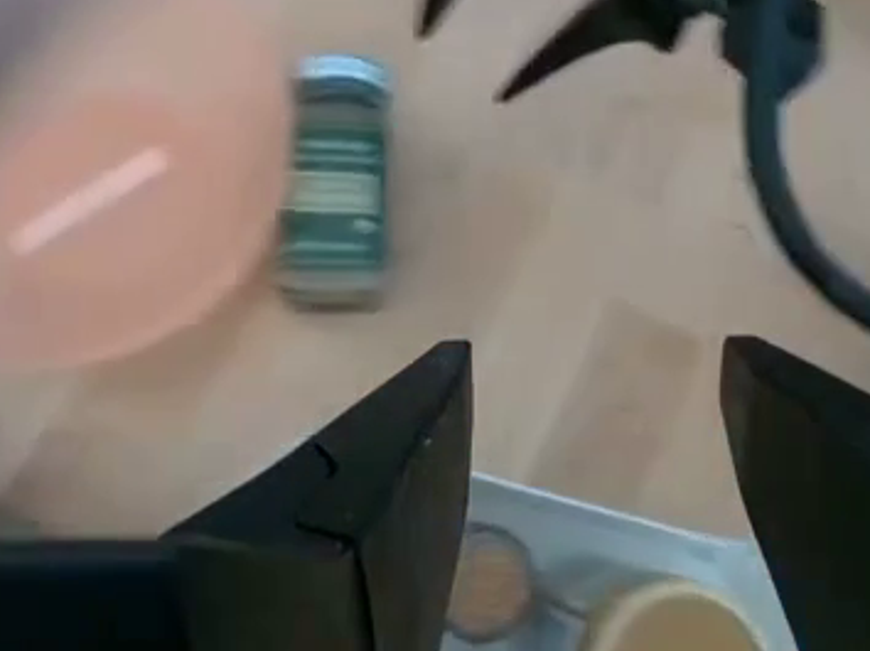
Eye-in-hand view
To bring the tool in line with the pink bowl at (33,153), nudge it left.
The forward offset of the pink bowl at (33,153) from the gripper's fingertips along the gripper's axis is 24.3 centimetres.
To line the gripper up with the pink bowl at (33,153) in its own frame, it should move 22.6 centimetres to the left and 3.5 centimetres down.
